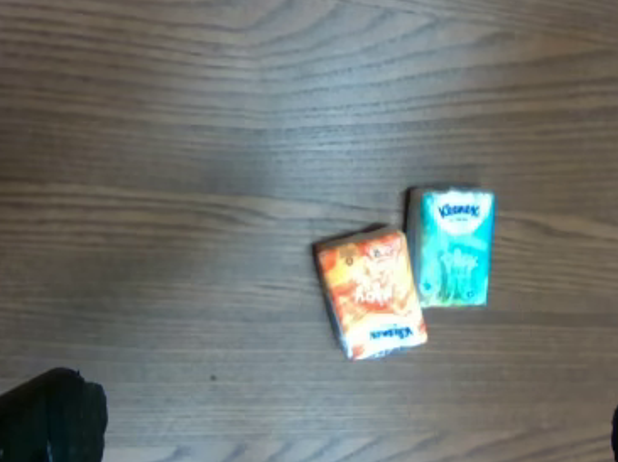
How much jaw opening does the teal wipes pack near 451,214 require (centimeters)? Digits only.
5.0
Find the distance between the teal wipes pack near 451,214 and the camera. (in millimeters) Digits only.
336
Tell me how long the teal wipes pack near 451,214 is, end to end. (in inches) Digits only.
2.9
